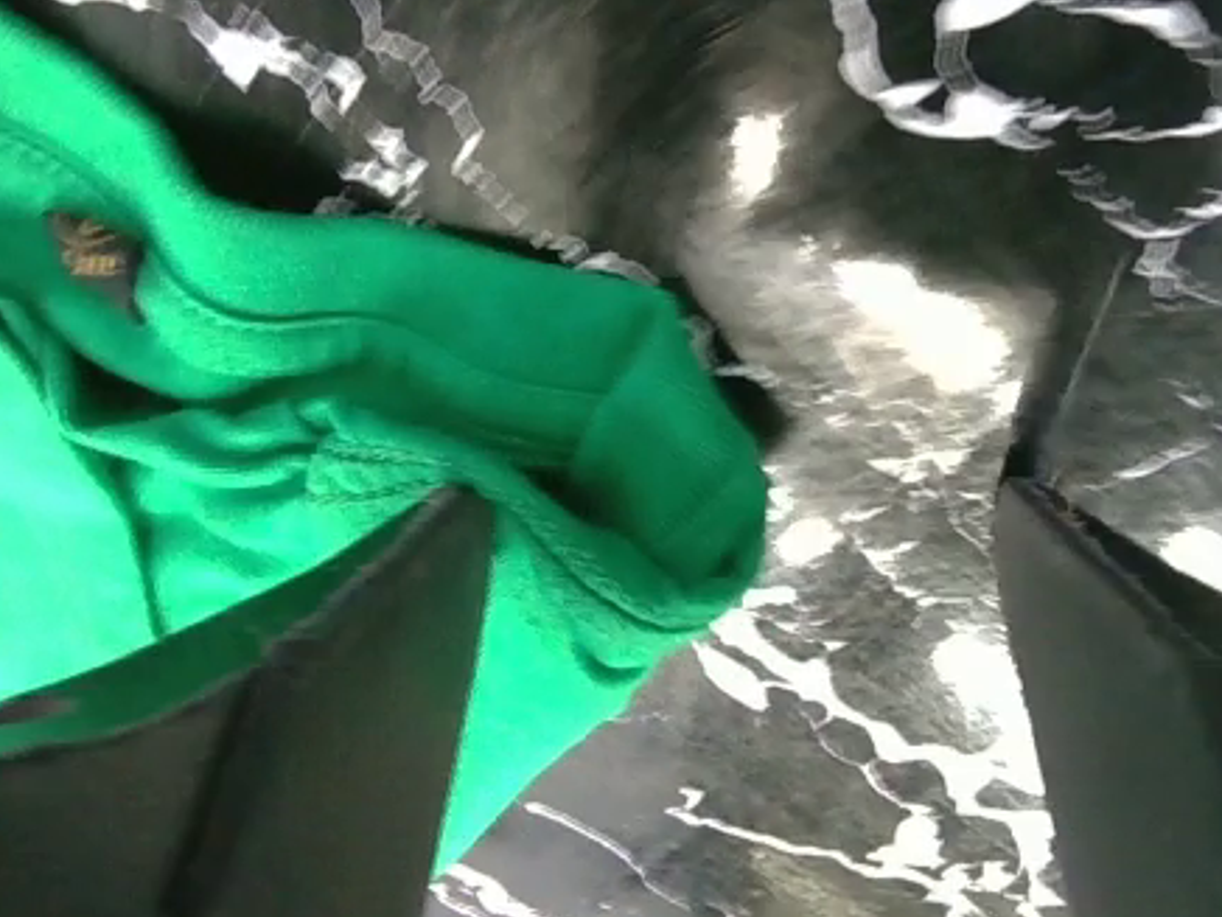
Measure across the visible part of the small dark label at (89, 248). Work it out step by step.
Real size ≈ 1.3 cm
Edges: (51, 223), (135, 279)
Size in the image = √((135 - 51)² + (279 - 223)²) = 101 px
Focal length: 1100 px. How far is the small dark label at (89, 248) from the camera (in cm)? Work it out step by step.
Distance = focal length · real size / size in the image = 1100 · 1.3 / 101 = 14.2 cm
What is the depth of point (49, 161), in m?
0.143
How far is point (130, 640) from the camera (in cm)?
19.1
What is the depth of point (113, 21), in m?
0.135
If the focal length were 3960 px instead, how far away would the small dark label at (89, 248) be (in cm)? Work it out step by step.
Distance = focal length · real size / size in the image = 3960 · 1.3 / 101 = 51.0 cm
